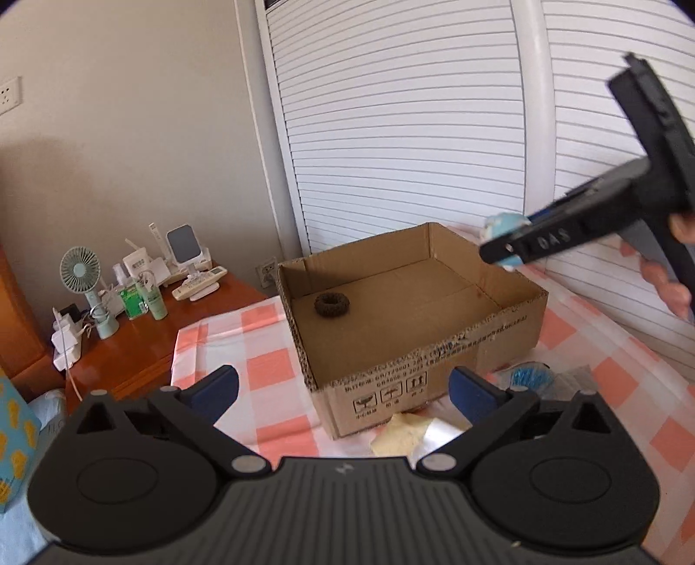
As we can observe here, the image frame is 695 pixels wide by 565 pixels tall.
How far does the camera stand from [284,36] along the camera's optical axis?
27.19 inches

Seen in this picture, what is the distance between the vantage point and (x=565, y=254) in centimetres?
44.1

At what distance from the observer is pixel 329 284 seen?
0.484m

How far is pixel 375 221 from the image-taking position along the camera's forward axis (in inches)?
31.89

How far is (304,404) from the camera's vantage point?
32.6cm

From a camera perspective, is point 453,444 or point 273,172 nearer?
point 453,444

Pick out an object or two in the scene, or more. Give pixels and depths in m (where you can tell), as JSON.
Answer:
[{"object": "open cardboard box", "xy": [435, 352], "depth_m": 0.260}, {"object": "dark brown ring-shaped soft toy", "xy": [332, 304]}]

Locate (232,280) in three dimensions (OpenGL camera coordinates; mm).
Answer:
(-258, 28, -720)

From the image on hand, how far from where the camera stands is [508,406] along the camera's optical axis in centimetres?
8.0

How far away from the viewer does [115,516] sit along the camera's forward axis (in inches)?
1.40

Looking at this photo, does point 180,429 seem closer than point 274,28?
Yes

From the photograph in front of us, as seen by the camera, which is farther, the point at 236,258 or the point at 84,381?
the point at 236,258

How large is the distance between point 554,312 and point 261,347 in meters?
0.395

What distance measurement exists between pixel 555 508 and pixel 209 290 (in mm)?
726

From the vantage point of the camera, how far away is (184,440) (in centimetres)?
6.8

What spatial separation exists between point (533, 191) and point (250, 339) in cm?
48.6

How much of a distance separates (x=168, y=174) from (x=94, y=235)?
0.886 feet

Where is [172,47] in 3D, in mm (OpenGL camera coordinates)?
(-484, 691, -620)
